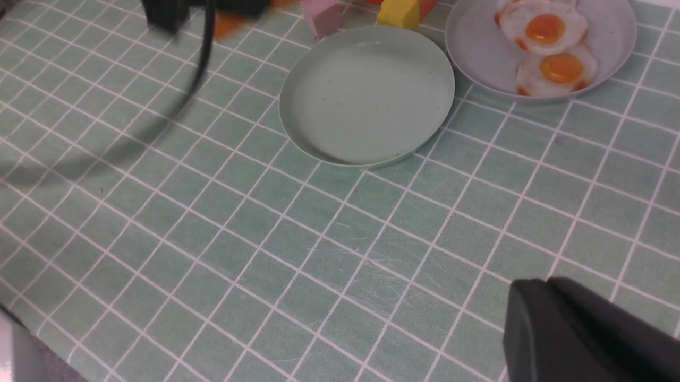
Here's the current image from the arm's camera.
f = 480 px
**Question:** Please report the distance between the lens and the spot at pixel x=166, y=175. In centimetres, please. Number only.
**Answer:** 53.4

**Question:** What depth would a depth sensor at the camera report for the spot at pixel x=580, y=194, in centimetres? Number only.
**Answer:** 43.0

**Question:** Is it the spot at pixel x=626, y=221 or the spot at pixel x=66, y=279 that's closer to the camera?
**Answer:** spot at pixel x=626, y=221

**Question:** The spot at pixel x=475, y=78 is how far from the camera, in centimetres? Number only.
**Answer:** 50.6

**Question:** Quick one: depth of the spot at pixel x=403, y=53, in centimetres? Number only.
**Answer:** 54.2

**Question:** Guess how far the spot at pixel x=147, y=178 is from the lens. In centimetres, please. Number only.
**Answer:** 53.7

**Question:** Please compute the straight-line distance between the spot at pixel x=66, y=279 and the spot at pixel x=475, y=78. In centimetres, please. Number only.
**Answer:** 46.9

